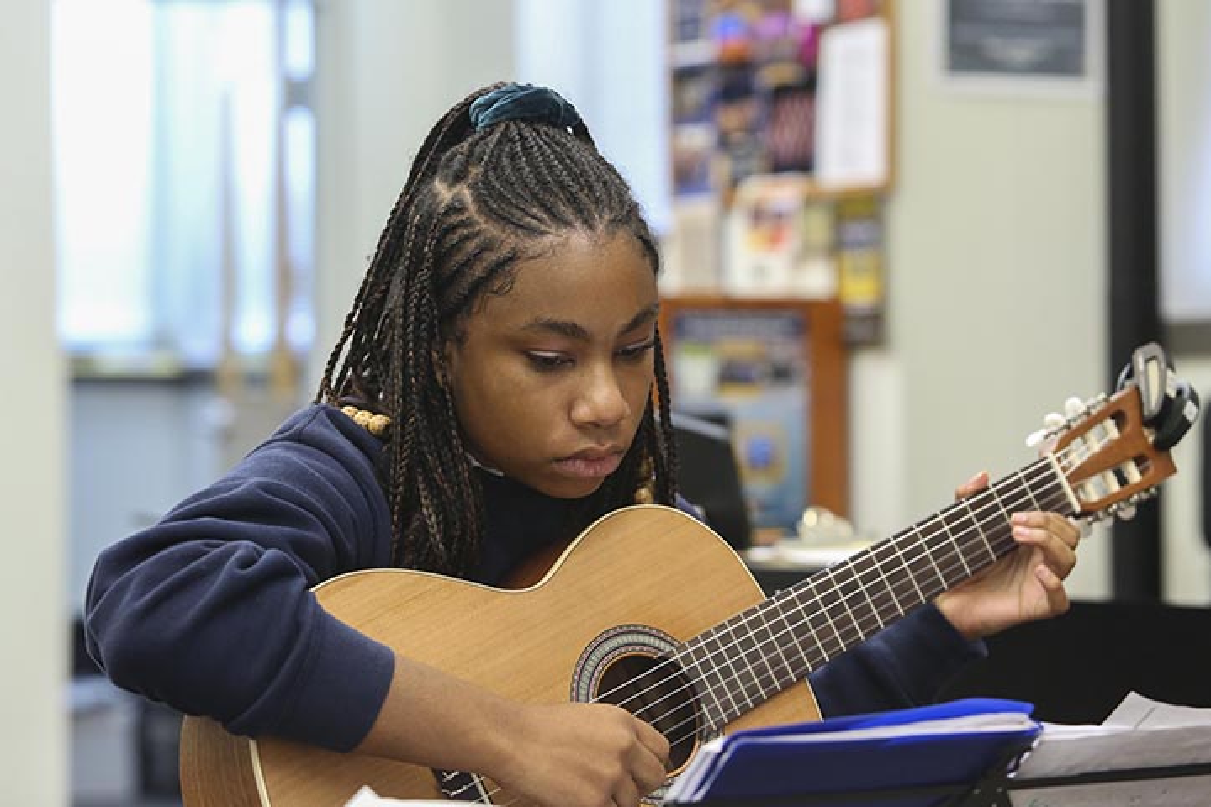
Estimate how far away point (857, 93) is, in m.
5.631
